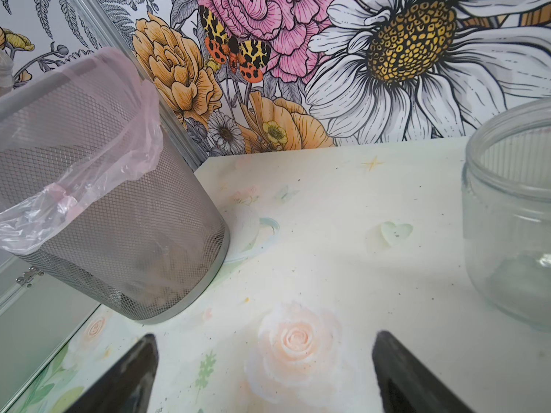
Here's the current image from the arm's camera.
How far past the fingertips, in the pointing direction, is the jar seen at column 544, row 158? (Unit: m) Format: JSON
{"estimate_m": 0.083}
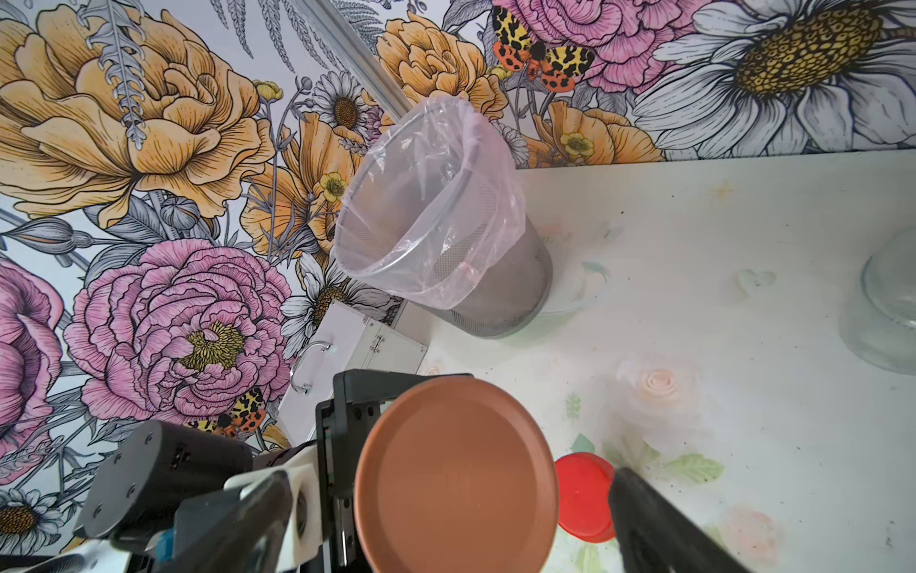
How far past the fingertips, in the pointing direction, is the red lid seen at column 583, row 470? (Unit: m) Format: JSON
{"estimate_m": 0.145}
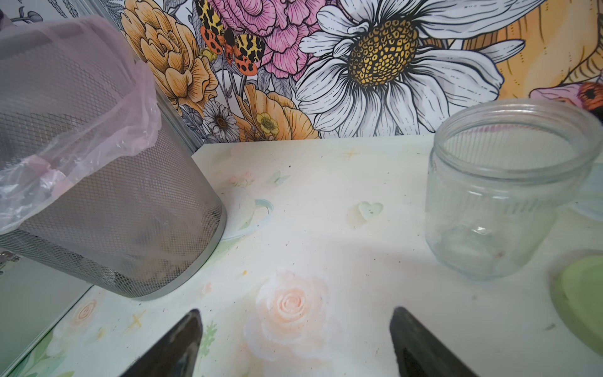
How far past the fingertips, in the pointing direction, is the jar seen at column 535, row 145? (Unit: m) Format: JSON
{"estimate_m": 0.080}
